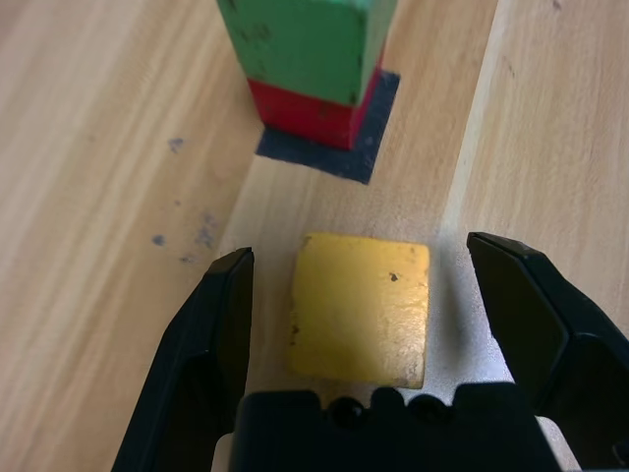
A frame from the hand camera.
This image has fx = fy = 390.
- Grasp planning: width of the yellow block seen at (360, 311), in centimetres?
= 3.7
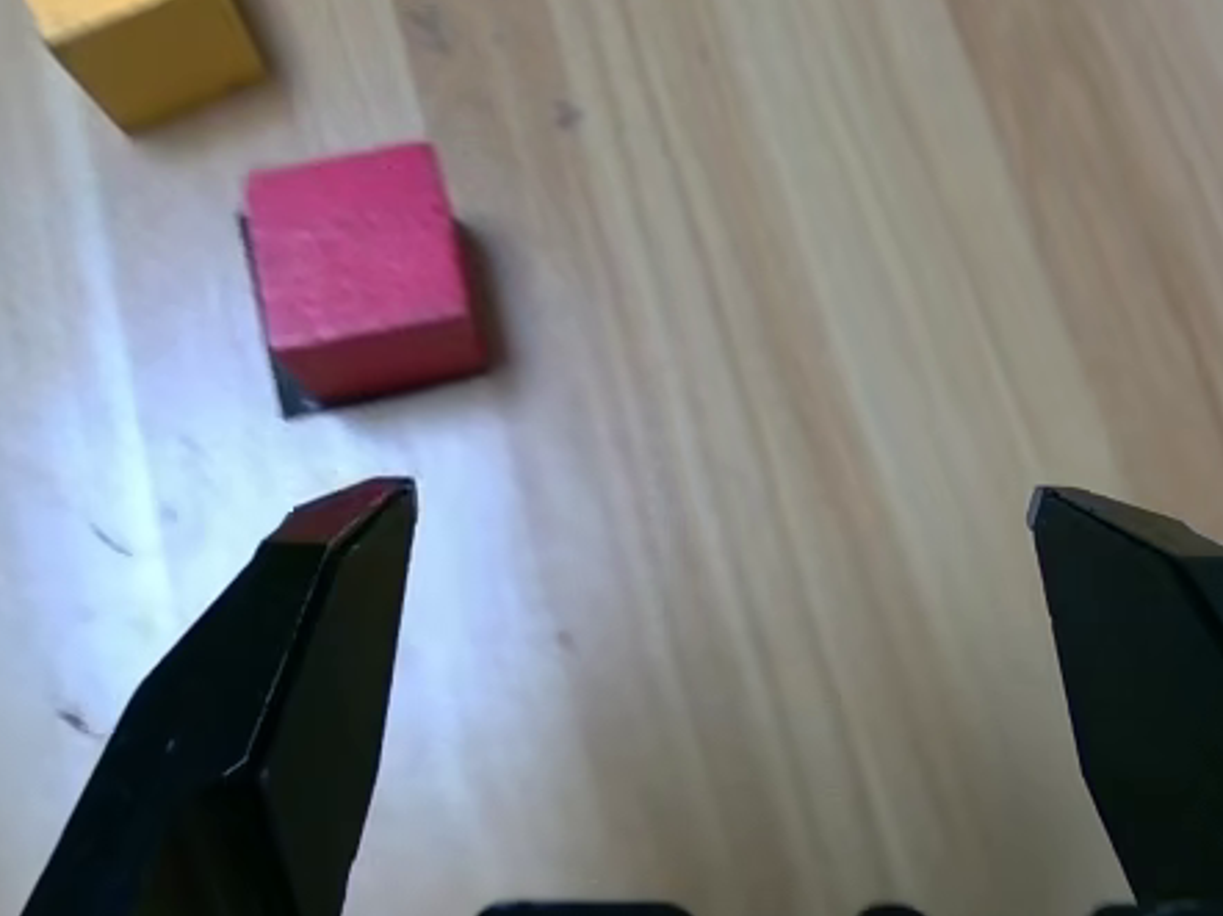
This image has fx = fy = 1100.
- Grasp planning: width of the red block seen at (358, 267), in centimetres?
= 4.3
